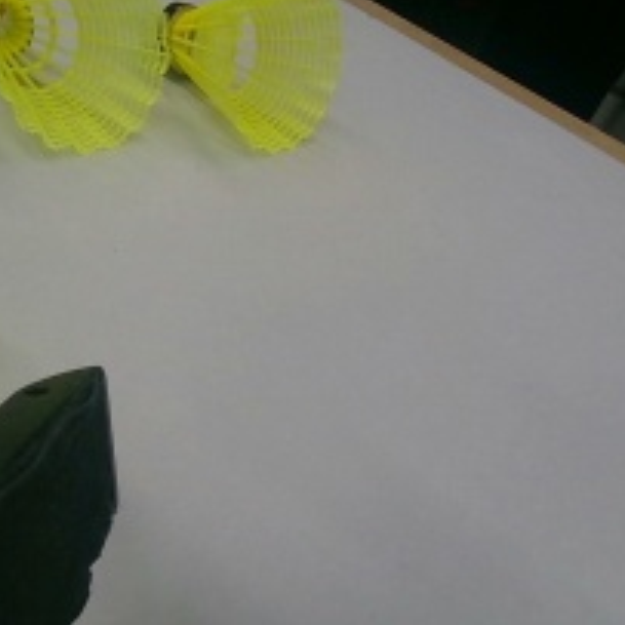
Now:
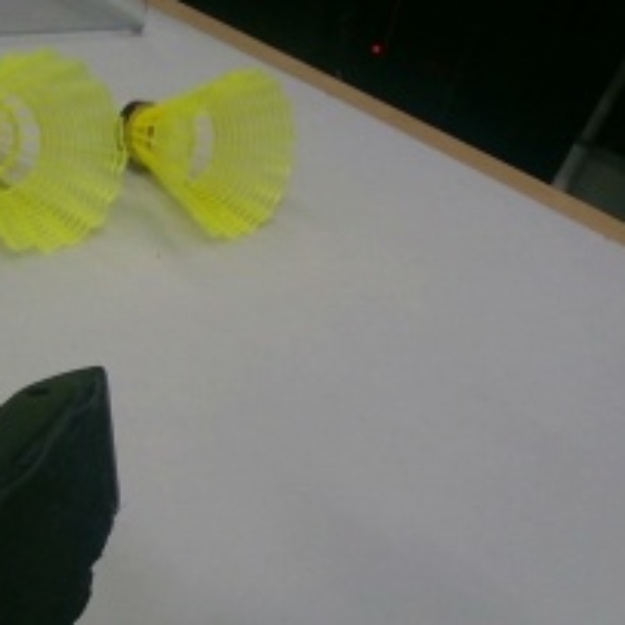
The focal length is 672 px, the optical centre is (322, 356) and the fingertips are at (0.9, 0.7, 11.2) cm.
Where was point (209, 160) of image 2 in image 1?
[250, 70]
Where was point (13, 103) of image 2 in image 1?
out of view
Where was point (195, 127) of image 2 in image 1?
[238, 34]
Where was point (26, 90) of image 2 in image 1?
out of view
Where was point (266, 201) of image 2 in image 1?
[308, 117]
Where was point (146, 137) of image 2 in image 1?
[187, 40]
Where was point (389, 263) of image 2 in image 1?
[431, 189]
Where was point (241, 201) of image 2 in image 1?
[283, 116]
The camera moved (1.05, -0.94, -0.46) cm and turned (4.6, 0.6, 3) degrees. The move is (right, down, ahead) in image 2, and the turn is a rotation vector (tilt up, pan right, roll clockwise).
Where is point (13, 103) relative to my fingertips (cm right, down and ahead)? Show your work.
Match in image 1: out of view, so can't triangulate
Depth by eye ≈ 23.8 cm
Right of the camera ≈ -11.0 cm
Down from the camera ≈ -9.1 cm
Offset = (right, down, depth) - fingertips = (-11.0, -9.1, 23.8) - (0.9, 0.7, 11.2) = (-11.9, -9.8, 12.6) cm
Would closing now pinch that exact spot? no
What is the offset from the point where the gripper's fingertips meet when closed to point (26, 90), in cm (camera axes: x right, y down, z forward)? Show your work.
Match in image 1: out of view, so can't triangulate
Depth by eye ≈ 23.0 cm
Right of the camera = (x - centre x) · depth / focal length = (26 - 322) · 23.0 / 672 = -10.1 cm
Down from the camera = (y - centre y) · depth / focal length = (90 - 356) · 23.0 / 672 = -9.1 cm
Offset = (right, down, depth) - fingertips = (-10.1, -9.1, 23.0) - (0.9, 0.7, 11.2) = (-11.0, -9.8, 11.8) cm
Would closing now pinch that exact spot? no
